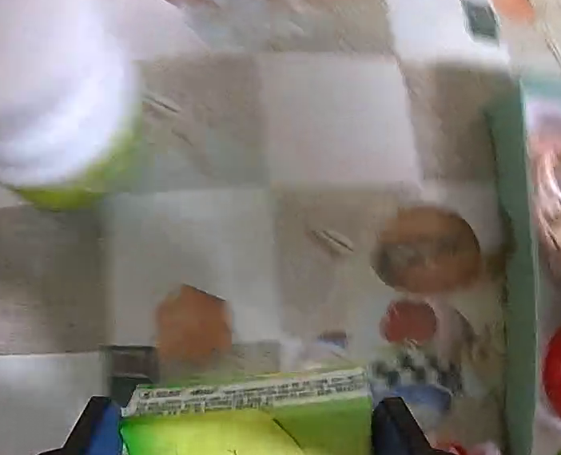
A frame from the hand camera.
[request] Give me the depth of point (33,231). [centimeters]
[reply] 18.0 cm
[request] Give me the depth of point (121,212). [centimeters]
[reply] 18.7 cm
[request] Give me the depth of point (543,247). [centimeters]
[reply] 21.0 cm
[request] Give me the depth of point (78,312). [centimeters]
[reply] 17.8 cm
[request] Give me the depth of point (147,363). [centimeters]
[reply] 18.0 cm
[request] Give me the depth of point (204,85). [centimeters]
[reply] 20.1 cm
